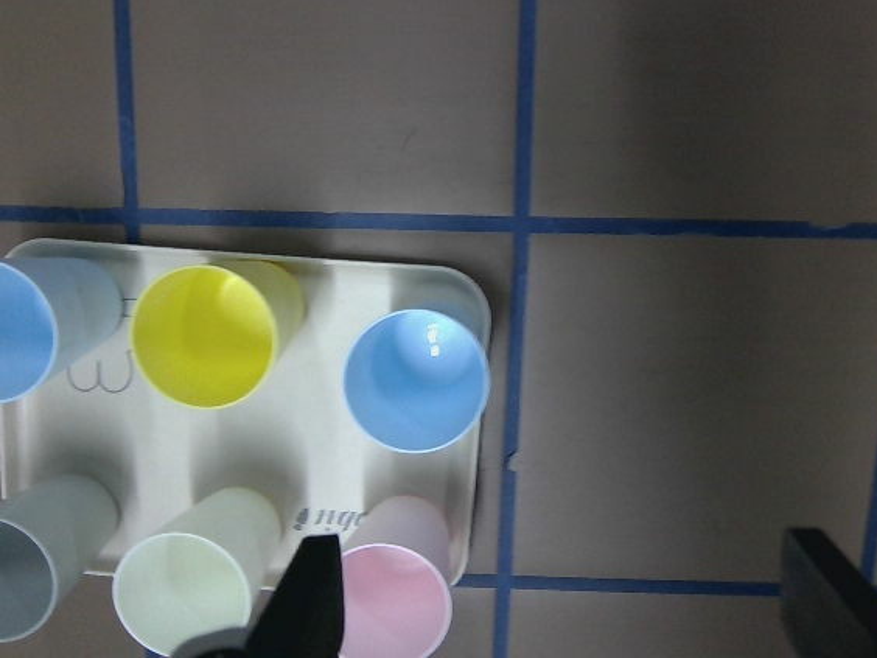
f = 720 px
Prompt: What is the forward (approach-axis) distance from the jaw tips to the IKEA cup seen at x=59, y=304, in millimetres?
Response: 207 mm.

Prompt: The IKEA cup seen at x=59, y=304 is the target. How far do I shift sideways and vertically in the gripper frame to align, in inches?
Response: Move 9.4 in left and 1.0 in up.

